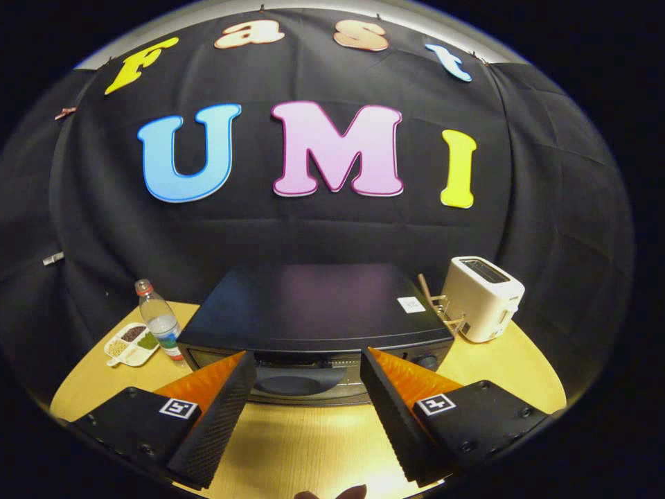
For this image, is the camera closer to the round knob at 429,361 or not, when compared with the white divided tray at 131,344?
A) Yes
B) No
A) Yes

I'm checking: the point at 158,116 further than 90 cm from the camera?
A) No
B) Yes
A) No

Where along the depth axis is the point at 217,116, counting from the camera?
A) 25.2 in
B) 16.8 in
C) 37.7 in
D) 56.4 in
B) 16.8 in

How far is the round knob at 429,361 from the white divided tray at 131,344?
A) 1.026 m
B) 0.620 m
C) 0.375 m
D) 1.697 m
B) 0.620 m

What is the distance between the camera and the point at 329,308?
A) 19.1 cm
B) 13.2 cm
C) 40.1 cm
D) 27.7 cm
D) 27.7 cm

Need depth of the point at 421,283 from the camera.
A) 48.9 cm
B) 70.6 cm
A) 48.9 cm

